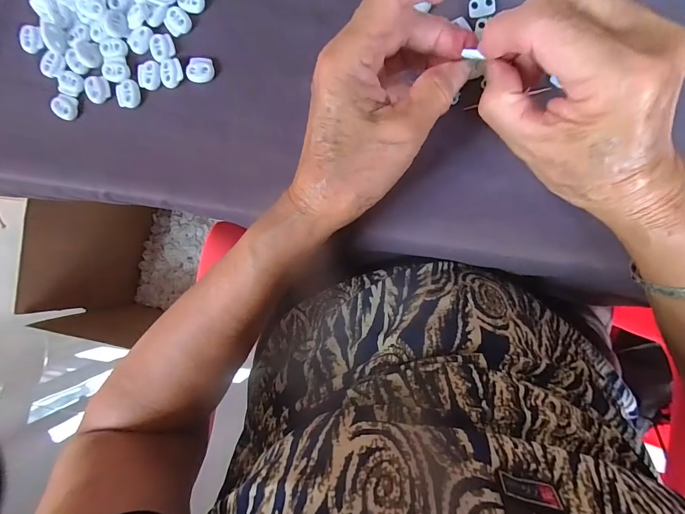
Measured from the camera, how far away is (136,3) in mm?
286

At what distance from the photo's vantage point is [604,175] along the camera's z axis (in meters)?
0.174

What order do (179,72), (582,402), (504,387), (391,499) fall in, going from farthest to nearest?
(179,72) > (582,402) > (504,387) > (391,499)

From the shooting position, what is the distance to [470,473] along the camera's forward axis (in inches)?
6.21

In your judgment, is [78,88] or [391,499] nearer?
[391,499]

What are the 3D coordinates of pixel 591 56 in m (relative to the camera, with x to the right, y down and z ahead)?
(0.102, -0.082, 0.145)

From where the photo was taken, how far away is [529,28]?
149 millimetres

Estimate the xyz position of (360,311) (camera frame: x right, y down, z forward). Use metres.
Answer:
(0.014, 0.042, 0.276)

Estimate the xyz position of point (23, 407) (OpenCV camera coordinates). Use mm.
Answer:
(-1403, 660, 1555)

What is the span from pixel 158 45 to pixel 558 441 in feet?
1.281

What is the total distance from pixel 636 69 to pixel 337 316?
0.736 ft

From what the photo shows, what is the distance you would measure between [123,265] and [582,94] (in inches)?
32.55

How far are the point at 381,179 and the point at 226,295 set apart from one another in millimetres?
118

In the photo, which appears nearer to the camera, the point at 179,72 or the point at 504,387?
the point at 504,387

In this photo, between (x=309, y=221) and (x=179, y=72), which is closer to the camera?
(x=309, y=221)

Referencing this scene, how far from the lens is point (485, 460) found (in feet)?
0.538

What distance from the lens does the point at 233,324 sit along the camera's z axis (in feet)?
0.735

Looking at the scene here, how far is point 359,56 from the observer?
6.60 inches

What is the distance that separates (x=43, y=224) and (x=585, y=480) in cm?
72.8

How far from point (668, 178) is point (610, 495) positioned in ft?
0.512

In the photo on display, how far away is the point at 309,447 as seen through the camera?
0.175 metres

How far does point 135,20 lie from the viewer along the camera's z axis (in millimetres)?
286

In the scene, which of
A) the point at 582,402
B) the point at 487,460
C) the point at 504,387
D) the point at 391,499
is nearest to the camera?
the point at 391,499
